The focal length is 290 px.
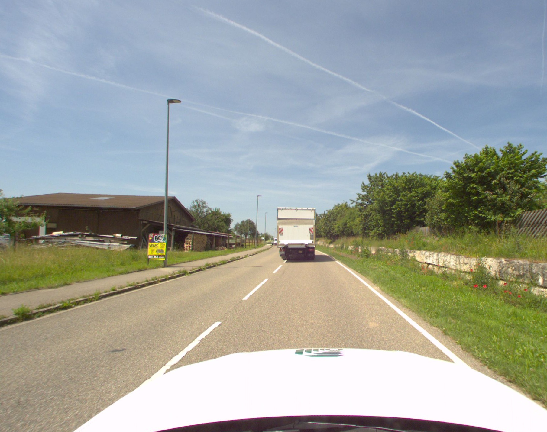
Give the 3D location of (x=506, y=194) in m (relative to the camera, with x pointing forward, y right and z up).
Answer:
(10.04, 8.85, 0.85)

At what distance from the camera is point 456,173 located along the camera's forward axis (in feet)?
37.5

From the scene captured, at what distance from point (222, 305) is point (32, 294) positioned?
4.84m

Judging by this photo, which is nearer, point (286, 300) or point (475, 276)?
point (286, 300)

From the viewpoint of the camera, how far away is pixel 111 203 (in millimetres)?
34268

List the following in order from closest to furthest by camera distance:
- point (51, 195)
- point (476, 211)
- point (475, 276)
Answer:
point (475, 276) → point (476, 211) → point (51, 195)

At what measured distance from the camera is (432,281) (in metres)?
8.78

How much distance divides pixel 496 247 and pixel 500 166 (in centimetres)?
407

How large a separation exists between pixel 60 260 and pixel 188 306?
883cm

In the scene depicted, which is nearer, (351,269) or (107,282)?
(107,282)

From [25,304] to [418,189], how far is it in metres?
21.0

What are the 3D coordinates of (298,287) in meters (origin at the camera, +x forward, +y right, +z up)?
(8.92, 0.83, -2.20)

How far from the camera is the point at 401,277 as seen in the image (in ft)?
33.9

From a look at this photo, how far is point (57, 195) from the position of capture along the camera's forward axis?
3996 centimetres

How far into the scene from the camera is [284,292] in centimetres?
823

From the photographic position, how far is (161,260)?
1776 centimetres

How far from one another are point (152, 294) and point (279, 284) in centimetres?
380

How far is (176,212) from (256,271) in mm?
31743

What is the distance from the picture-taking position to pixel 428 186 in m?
19.9

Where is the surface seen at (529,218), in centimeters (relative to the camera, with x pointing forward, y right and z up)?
(893, 881, -5)

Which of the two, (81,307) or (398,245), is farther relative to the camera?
(398,245)

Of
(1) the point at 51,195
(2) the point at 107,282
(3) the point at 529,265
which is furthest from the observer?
(1) the point at 51,195

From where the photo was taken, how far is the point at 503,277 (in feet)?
22.3
